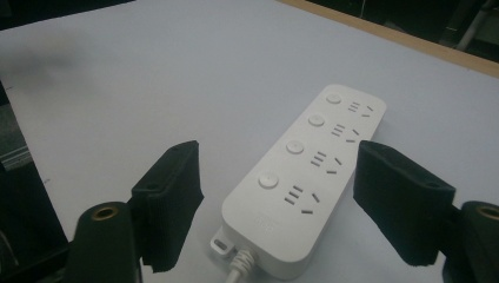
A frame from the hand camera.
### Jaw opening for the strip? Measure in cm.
6.6cm.

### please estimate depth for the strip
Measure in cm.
19.6cm.

